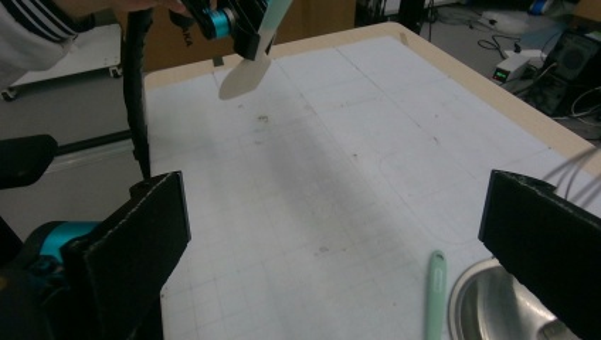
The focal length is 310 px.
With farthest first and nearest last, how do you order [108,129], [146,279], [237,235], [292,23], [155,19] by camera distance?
[292,23] → [155,19] → [108,129] → [237,235] → [146,279]

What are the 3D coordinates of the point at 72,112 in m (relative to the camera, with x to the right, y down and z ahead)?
(-1.195, -0.297, 1.603)

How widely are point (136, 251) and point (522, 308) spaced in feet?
1.052

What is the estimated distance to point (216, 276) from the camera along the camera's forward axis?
0.303m

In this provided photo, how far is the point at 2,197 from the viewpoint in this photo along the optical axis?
1231 millimetres

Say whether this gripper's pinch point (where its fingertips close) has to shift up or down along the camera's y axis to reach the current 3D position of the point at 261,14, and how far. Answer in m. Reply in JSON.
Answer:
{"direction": "up", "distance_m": 0.102}

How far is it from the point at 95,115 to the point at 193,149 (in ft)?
4.857

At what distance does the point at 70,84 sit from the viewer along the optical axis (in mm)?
1812

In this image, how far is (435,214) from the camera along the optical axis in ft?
1.125

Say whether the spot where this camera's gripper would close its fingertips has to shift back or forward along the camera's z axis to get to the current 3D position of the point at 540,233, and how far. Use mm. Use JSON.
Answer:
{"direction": "back", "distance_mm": 40}

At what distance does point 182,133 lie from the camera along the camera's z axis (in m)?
0.458

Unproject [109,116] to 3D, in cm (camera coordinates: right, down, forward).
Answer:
(-97.1, -26.6, 155.8)

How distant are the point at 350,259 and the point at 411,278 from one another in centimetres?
6.0

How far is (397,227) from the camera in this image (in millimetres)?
333

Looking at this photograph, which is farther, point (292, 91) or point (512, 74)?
point (512, 74)

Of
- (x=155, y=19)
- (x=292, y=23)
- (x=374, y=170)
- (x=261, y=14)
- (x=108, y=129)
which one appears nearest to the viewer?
(x=261, y=14)

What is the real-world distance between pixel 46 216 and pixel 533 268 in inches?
59.17

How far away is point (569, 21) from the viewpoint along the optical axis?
7.038 ft

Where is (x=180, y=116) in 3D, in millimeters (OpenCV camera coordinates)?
(-190, -83, 488)

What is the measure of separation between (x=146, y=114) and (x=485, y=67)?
1924mm

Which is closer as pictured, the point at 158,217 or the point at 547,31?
the point at 158,217

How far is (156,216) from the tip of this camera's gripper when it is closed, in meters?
0.057

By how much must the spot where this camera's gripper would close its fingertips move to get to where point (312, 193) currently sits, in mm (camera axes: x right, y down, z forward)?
(5, 23, 259)

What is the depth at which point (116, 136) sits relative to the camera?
1.418 metres

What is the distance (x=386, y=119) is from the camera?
46.3 cm

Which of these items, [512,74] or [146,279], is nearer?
[146,279]
